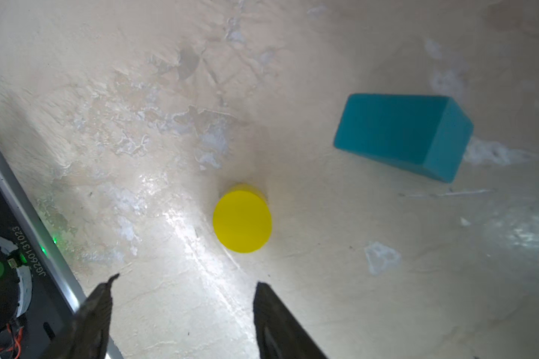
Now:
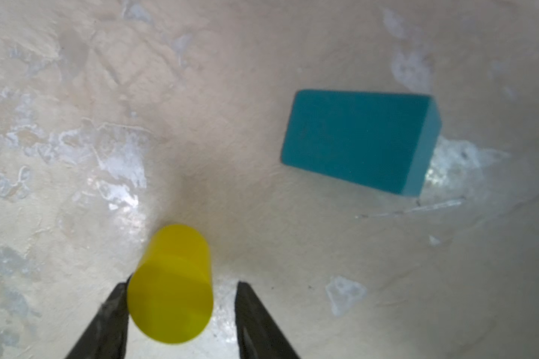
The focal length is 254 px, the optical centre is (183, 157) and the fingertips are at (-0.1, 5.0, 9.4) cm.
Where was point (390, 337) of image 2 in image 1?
[421, 300]
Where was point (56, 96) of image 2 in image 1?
[173, 89]
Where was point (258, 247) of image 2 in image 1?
[309, 210]
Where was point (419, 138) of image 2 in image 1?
[438, 127]
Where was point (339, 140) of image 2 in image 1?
[379, 129]
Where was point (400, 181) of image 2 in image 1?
[422, 160]
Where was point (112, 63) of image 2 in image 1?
[214, 69]
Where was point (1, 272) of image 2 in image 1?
[120, 206]
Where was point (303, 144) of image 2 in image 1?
[351, 133]
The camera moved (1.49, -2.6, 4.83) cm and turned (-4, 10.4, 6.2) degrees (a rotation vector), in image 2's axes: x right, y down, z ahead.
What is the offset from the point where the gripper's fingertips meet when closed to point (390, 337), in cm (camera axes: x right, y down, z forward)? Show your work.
In image 1: (421, 300)
Lens distortion: small
Without the rotation = (421, 300) rotated by (4, -10.4, -6.2) degrees = (351, 241)
Shift in y = 241 - 337 = -96 px
Pixels from centre = 241 - 157 = 84 px
Depth = (focal length · move down - pixels from centre · move ahead) / shift = (254 · (-2.6) - 84 · 4.83) / (-96) = (-660.4 - 405.72) / (-96) = -1066.12 / (-96) = 11.1 cm
Right of the camera ≈ 9.1 cm
Down from the camera ≈ 7.4 cm
Offset = (right, down, depth) - fingertips = (9.1, 7.4, 11.1) - (-0.1, 5.0, 9.4) = (9.2, 2.4, 1.7) cm
Would closing now pinch that exact spot? no
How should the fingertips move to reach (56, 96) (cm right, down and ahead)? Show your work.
In image 1: (173, 89)
Lens distortion: small
Without the rotation = (173, 89) rotated by (4, -10.4, -6.2) degrees = (117, 72)
Shift in x = 117 - 56 = 61 px
Pixels from centre = 117 - 183 = -66 px
Depth = (focal length · move right - pixels from centre · move ahead) / shift = (254 · 1.49 - (-66) · 4.83) / 61 = (378.46 - (-318.78)) / 61 = 697.24 / 61 = 11.4 cm
Right of the camera = (x - centre x) · depth / focal length = (56 - 183) · 11.4 / 254 = -5.7 cm
Down from the camera = (y - centre y) · depth / focal length = (96 - 157) · 11.4 / 254 = -2.7 cm
Offset = (right, down, depth) - fingertips = (-5.7, -2.7, 11.4) - (-0.1, 5.0, 9.4) = (-5.6, -7.7, 2.0) cm
Would closing now pinch that exact spot? no
